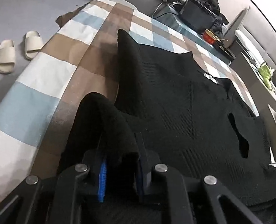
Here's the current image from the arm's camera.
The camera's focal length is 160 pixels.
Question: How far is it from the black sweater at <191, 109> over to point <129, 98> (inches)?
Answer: 5.5

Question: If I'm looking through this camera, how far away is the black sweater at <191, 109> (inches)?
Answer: 12.1

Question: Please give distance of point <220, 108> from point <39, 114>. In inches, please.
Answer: 15.3

